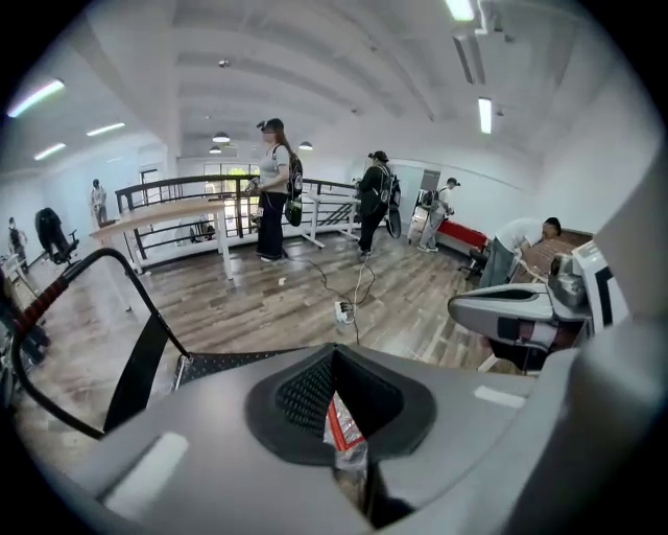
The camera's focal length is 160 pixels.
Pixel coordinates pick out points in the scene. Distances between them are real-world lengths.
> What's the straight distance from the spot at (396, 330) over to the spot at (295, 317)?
0.82 metres
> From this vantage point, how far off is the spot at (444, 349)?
1.03 metres
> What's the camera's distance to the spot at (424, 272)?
2.23 metres
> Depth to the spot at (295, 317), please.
1.19 metres
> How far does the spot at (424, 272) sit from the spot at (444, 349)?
1.43 metres
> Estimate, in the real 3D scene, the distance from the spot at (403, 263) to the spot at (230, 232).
2.74 metres
